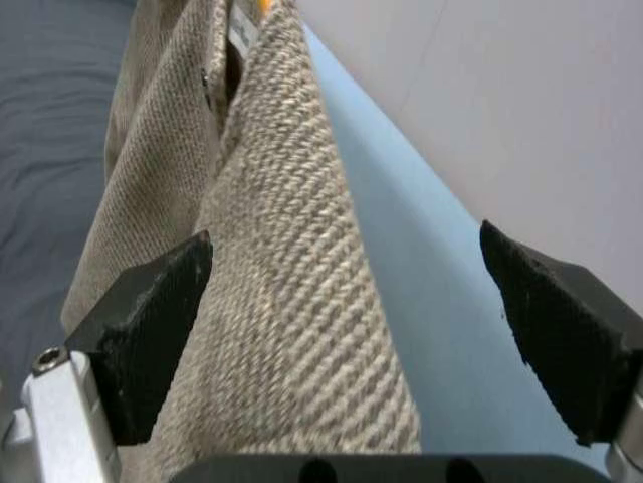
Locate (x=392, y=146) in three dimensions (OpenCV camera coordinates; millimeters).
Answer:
(157, -153, 695)

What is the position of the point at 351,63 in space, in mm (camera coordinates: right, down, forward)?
(83, -338, 824)

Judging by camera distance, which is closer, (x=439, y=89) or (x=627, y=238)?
(x=627, y=238)

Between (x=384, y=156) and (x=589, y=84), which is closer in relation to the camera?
(x=589, y=84)

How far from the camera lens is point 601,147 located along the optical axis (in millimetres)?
492

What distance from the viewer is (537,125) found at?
55.5 centimetres

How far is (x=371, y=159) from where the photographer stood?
711mm

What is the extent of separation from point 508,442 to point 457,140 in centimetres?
42.4

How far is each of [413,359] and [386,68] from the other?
0.488 meters

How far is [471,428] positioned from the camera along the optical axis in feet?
1.885

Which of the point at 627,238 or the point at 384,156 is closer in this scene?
the point at 627,238

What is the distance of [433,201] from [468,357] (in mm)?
222

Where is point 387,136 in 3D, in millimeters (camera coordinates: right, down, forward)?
(149, -172, 707)

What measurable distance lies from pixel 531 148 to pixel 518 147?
0.069ft

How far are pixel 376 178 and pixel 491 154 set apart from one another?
0.223 metres

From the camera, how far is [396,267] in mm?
668

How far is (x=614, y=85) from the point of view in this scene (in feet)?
1.536

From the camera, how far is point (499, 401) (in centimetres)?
53.5

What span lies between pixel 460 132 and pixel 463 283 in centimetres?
23.8

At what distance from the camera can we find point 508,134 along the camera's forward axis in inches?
23.32

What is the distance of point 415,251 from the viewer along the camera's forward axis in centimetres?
63.6
